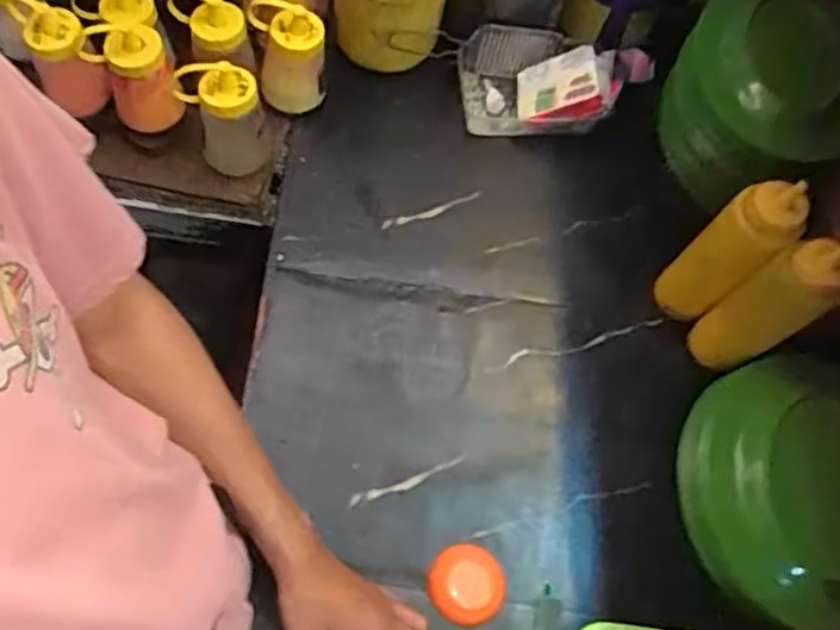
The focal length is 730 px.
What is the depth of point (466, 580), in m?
0.630
